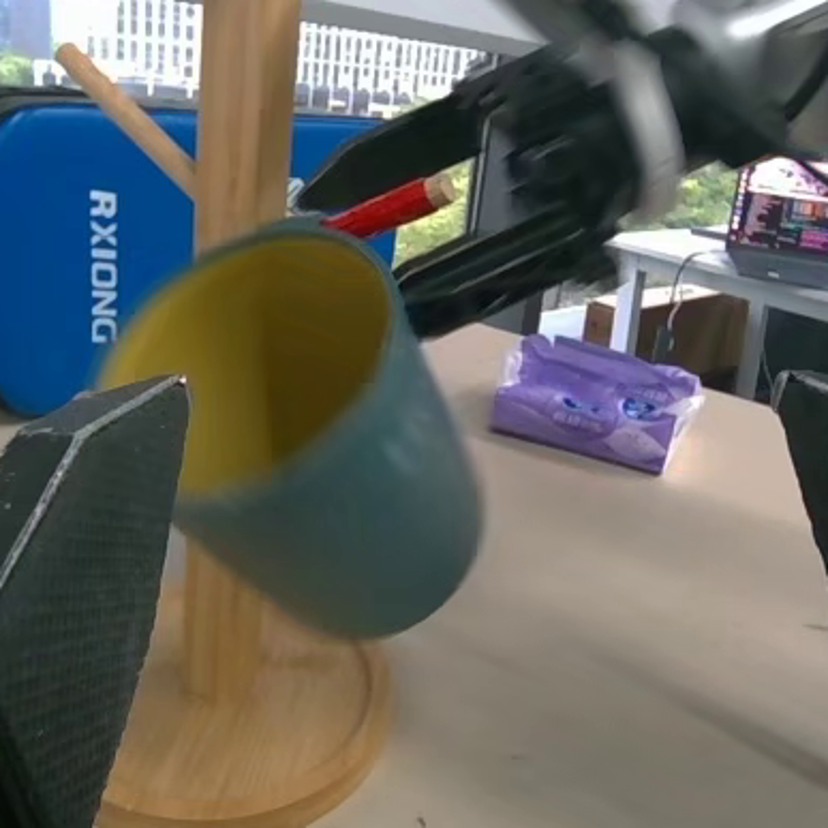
length the purple pouch please
Round it. Say it as you would aloud.
Answer:
Twelve centimetres.
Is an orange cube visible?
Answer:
Nope.
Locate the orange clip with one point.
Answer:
Not found.
